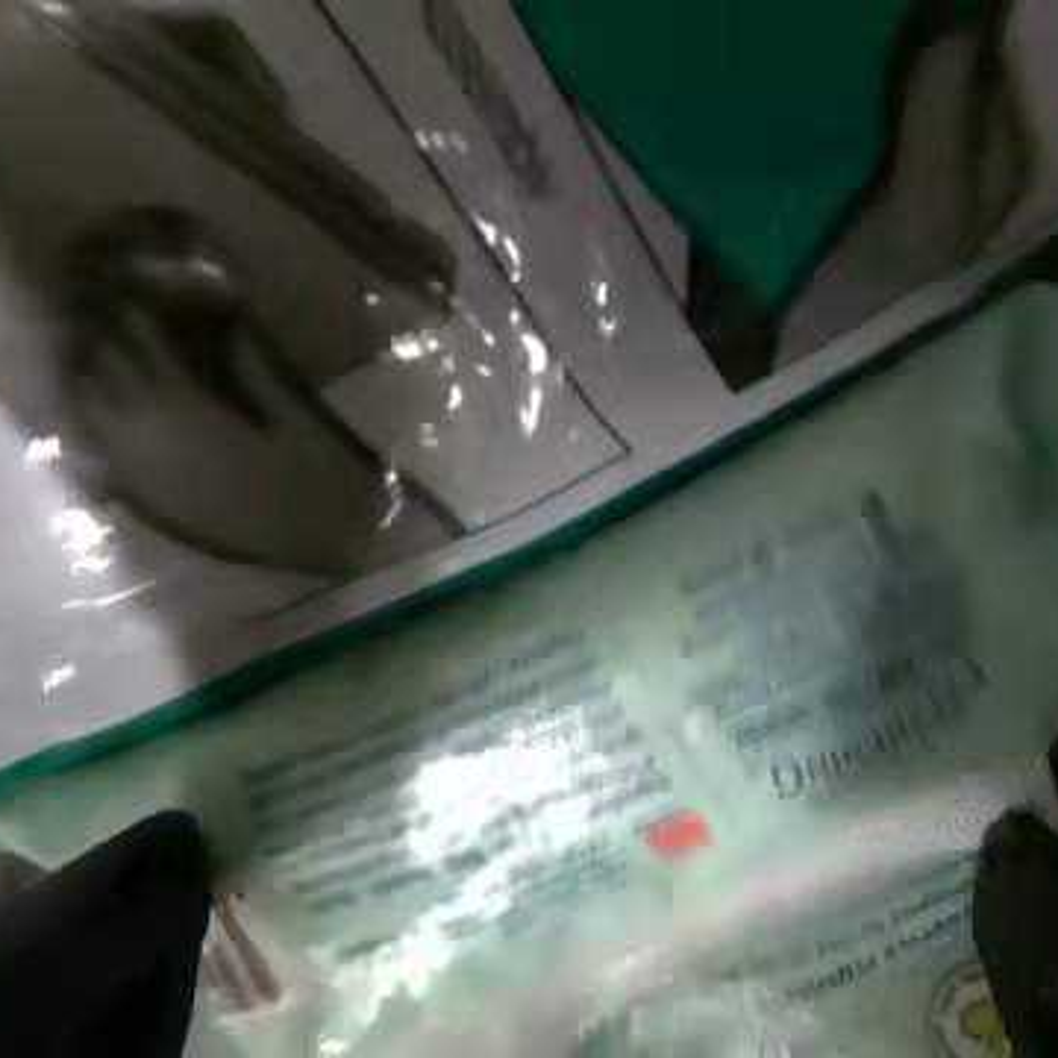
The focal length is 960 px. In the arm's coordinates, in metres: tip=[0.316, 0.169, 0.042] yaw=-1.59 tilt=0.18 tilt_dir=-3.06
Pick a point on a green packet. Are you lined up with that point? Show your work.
Green packet: at (595, 750)
Where the gripper would land: (576, 867)
Error right in the picture: about 0.002 m
Error up in the picture: about 0.014 m
Picture right, in the arm's axes = (cos(yaw), sin(yaw)) = (cos(-1.59), sin(-1.59)) = (-0.019, -1.000)
Picture up, in the arm's axes = (-sin(yaw), cos(yaw)) = (1.000, -0.019)
Move = error right * picture right + error up * picture up = 0.002 * (-0.019, -1.000) + 0.014 * (1.000, -0.019) = (0.014, -0.002) m
New position = tip + move = (0.316, 0.169) + (0.014, -0.002) = (0.330, 0.167) m
Distance to move = sqrt(0.014^2 + (-0.002)^2) = 0.014 m
Lined up (within 0.02 m)? 0.014 < 0.02, so yes
